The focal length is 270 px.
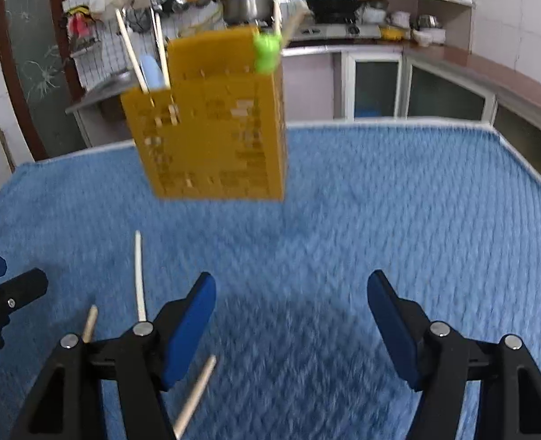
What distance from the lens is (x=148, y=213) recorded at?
0.287m

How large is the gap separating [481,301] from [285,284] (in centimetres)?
16.3

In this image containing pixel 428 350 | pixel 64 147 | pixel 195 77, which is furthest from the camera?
pixel 64 147

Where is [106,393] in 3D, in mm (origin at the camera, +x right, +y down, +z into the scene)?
(-123, 130, 146)

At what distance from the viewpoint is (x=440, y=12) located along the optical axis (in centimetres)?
109.8

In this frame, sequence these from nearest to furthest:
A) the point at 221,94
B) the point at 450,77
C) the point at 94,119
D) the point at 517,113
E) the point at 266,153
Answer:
the point at 221,94 < the point at 266,153 < the point at 517,113 < the point at 450,77 < the point at 94,119

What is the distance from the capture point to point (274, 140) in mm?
235

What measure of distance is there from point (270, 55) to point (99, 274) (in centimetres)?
24.9

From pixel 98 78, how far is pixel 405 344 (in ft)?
6.009

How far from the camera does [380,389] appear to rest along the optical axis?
5.48 inches

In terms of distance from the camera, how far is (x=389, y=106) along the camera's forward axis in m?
1.193

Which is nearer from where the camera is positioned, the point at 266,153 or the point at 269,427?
the point at 269,427

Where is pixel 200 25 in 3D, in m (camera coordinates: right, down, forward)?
(-0.401, -1.041, 1.178)

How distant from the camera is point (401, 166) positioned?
11.91 inches

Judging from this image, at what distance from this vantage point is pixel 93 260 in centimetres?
24.1

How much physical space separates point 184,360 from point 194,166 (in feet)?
0.707

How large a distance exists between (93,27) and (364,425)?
1842 mm

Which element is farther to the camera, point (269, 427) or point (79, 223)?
point (79, 223)

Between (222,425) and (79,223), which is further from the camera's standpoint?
(79,223)

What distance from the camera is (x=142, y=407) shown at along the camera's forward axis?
1.85 inches

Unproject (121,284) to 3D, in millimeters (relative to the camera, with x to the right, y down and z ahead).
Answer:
(-137, 60, 219)

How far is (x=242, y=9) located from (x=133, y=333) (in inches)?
49.66

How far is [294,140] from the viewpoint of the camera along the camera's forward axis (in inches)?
14.44
